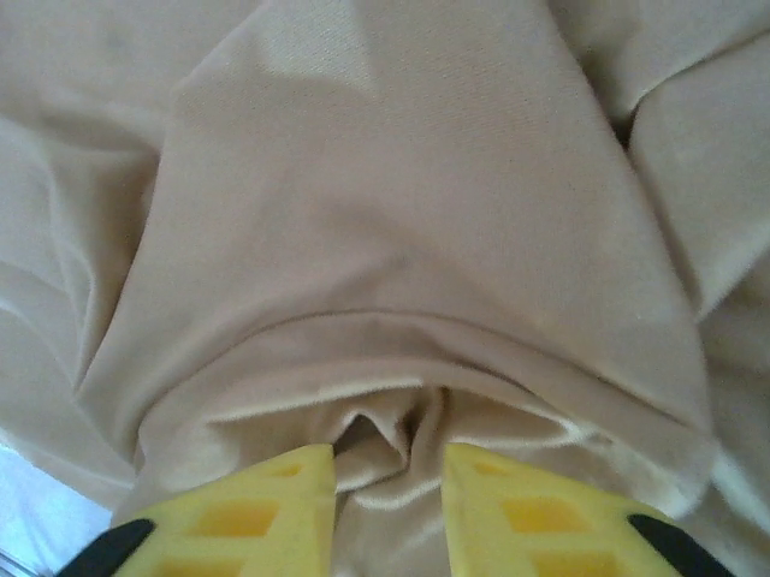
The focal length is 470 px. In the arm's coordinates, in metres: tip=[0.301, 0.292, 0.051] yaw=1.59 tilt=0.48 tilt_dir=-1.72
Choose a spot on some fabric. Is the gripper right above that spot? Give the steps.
Fabric: pixel (383, 228)
Where the gripper would land: (409, 436)
Gap right in the picture ≈ -0.011 m
Gap up in the picture ≈ 0.042 m
Picture right, in the arm's axes = (cos(yaw), sin(yaw)) = (cos(1.59), sin(1.59)) = (-0.019, 1.000)
Picture up, in the arm's axes = (-sin(yaw), cos(yaw)) = (-1.000, -0.019)
Move = gap right × picture right + gap up × picture up = -0.011 × (-0.019, 1.000) + 0.042 × (-1.000, -0.019) = (-0.042, -0.012) m
Goal = tip + move = (0.301, 0.292) + (-0.042, -0.012) = (0.259, 0.280) m
Distance to move = √((-0.042)² + (-0.012)²) = 0.044 m
Lined up (within 0.02 m)? 0.044 ≥ 0.02, so no
